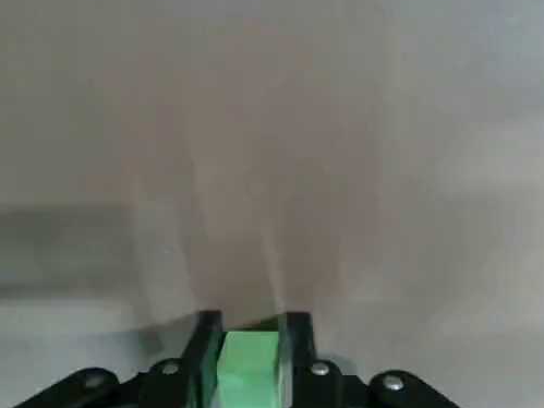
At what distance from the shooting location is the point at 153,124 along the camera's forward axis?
5.26 inches

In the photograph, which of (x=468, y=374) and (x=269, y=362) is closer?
(x=269, y=362)

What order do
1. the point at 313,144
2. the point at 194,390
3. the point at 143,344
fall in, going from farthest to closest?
the point at 143,344 > the point at 313,144 > the point at 194,390

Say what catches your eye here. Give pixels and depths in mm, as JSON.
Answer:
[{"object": "green magnetic cube", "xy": [249, 383], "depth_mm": 130}]

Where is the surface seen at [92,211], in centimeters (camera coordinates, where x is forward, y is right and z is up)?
(14.4, -6.1, -0.2)

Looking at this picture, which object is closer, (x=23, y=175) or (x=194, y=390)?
(x=194, y=390)

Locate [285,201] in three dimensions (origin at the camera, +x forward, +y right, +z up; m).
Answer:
(0.141, 0.004, 0.001)

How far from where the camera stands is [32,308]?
0.16m

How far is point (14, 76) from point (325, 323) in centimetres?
13.2

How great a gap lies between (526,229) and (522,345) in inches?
1.86

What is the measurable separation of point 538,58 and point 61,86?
14.4 centimetres

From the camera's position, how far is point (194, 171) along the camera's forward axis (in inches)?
5.46

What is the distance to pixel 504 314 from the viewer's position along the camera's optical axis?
15.3 centimetres

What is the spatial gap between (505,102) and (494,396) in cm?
11.4

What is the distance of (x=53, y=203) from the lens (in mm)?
143

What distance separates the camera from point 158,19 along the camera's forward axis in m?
0.12

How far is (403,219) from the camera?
142mm

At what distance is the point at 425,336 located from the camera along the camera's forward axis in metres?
0.16
